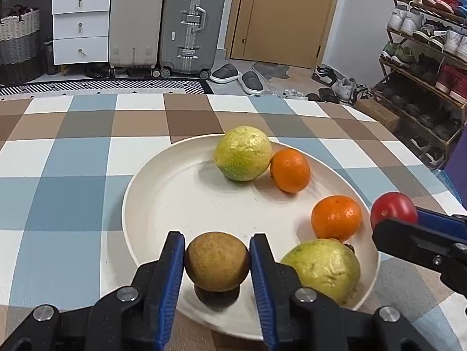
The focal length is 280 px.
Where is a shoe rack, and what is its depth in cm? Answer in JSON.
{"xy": [437, 64], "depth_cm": 125.3}
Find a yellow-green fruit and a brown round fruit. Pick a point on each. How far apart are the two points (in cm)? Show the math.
Yellow-green fruit: pixel (242, 153), depth ≈ 26.2 cm
Brown round fruit: pixel (217, 261), depth ≈ 11.6 cm
Offset across the image ≈ 5.8 cm
Depth offset = 26.2 − 11.6 = 14.6 cm
Straight-line distance = √(offset across the image² + depth offset²) = √(5.8² + 14.6²) = 15.7 cm
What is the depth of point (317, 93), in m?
2.07
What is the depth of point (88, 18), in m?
1.42
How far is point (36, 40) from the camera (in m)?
1.44
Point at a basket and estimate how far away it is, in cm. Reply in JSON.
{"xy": [13, 41], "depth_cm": 131.6}
